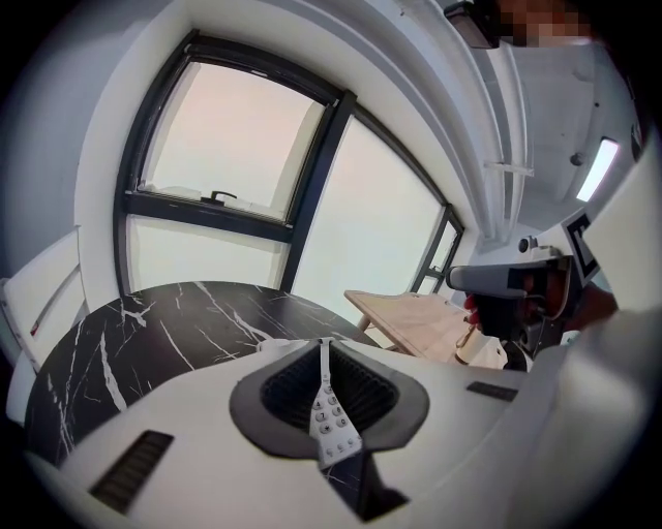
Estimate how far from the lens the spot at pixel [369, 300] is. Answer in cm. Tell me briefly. Close to 71.2 cm.
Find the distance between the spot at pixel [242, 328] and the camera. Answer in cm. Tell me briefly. The spot at pixel [242, 328] sits about 33.9 cm away.
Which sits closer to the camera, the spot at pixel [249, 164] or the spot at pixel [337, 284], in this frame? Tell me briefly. The spot at pixel [249, 164], it seems.
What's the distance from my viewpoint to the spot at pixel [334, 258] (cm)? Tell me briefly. Depth: 110.3 cm.
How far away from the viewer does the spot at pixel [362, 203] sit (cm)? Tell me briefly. It's about 104.3 cm away.
